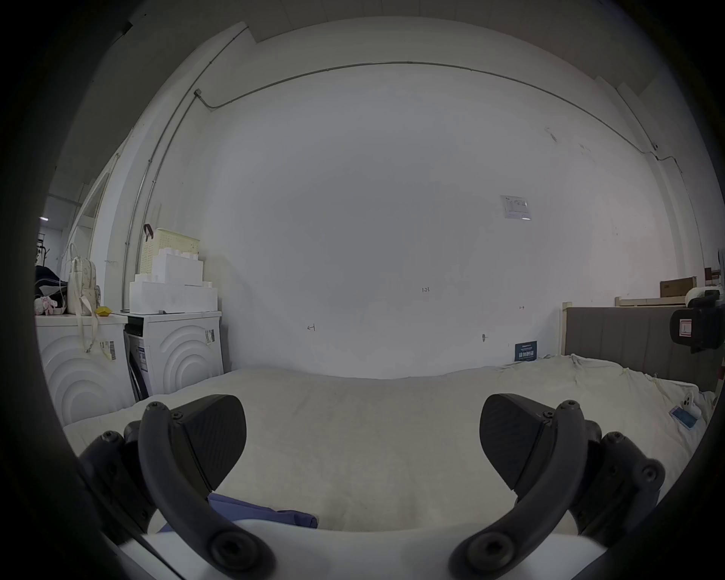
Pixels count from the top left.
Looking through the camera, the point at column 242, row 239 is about 129.1 cm away.
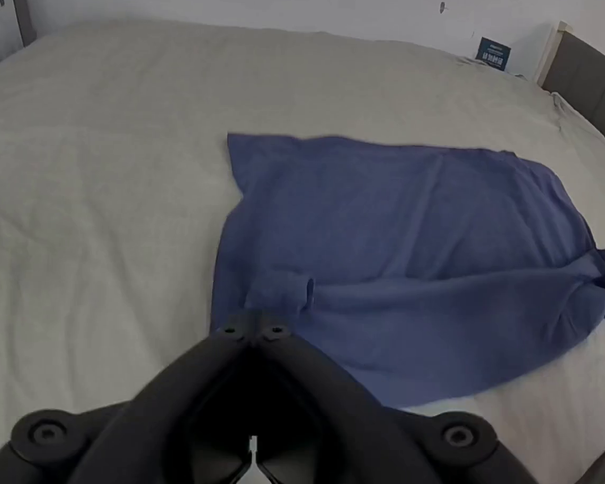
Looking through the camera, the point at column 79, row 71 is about 43.4 cm away.
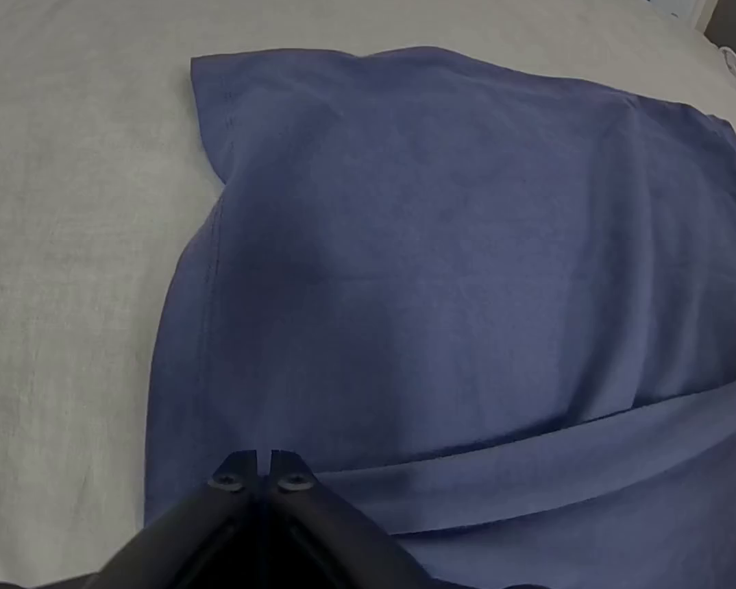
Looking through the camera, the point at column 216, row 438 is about 11.1 cm away.
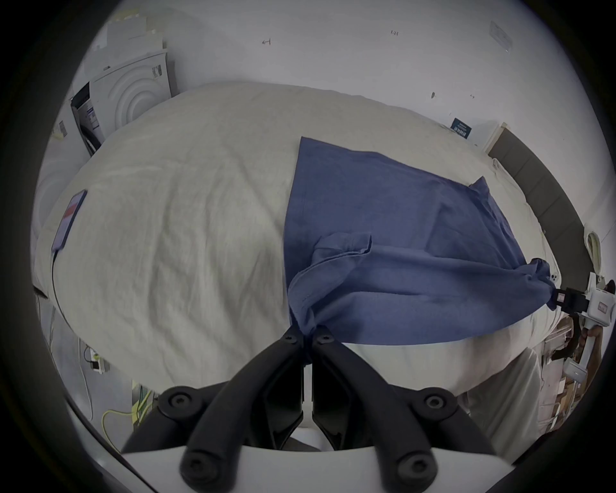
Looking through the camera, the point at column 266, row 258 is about 19.2 cm away.
